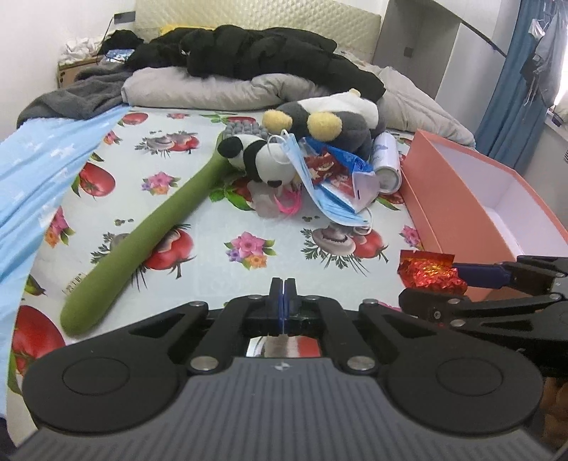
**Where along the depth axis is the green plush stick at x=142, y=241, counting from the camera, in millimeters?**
approximately 254 millimeters

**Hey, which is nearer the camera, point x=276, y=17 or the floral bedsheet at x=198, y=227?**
the floral bedsheet at x=198, y=227

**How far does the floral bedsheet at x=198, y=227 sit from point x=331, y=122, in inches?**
approximately 10.1 inches

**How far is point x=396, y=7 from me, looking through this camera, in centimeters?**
approximately 146.2 centimeters

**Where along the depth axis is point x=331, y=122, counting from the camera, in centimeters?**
approximately 39.6 centimeters

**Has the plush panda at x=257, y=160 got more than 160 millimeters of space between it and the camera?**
yes

